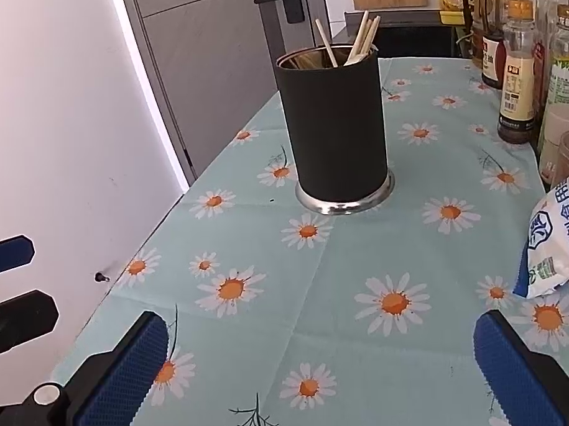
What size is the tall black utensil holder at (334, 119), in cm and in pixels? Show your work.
True size ~ 19.1 cm
Edge pixels: (324, 49), (345, 213)
Size in pixels = sqrt((345 - 324)**2 + (213 - 49)**2) = 165 px
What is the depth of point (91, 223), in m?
1.487
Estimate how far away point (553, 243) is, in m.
0.289
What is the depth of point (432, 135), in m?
0.529
